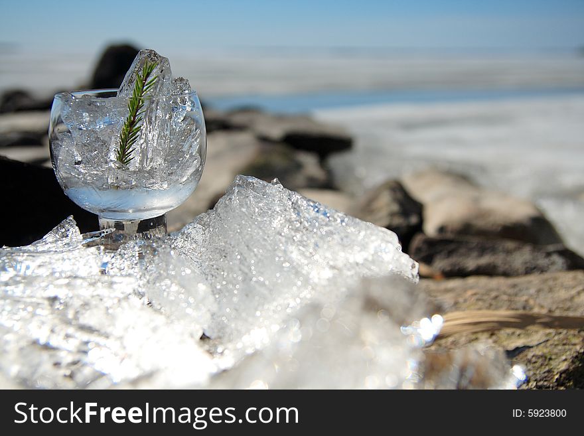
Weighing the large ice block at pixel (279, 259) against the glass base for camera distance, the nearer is the large ice block.
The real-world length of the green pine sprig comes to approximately 2 in.
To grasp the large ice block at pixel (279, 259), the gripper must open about 4 in.
